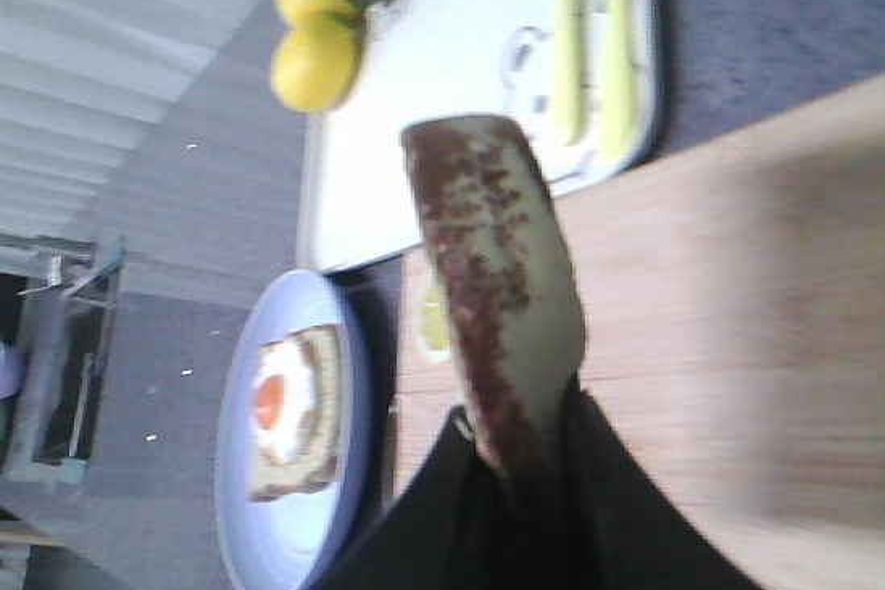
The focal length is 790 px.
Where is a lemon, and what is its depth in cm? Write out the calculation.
Pixel: (316, 57)
Endpoints: (281, 98), (351, 27)
Size in the image = sqrt((351 - 281)**2 + (98 - 27)**2) = 100 px
Real size ~ 7.7 cm
Depth = focal length * real size / size in the image = 790 * 7.7 / 100 = 60.8 cm
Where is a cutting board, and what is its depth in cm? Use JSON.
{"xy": [803, 286], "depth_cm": 25.5}
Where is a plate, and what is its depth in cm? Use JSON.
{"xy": [278, 544], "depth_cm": 56.8}
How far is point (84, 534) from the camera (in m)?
1.034
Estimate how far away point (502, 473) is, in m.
0.095
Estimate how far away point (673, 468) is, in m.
0.283
